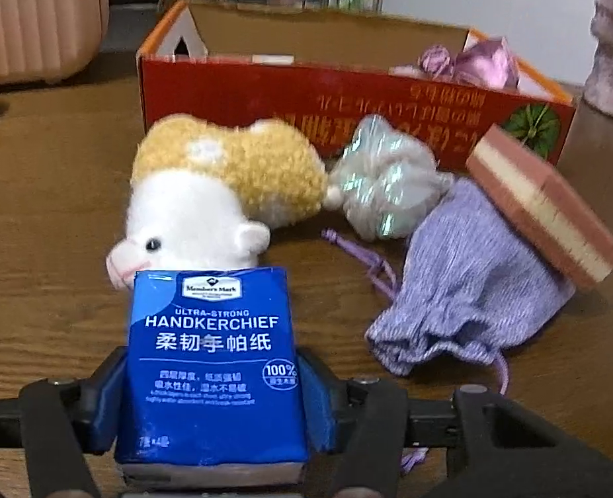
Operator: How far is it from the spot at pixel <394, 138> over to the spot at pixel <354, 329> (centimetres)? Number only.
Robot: 10.1
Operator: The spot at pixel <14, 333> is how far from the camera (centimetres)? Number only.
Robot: 19.2
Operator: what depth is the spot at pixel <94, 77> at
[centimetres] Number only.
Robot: 44.7
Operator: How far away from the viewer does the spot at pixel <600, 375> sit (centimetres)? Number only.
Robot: 21.8
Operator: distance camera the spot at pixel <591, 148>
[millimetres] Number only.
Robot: 464
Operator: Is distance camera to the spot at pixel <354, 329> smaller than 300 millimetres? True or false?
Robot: true
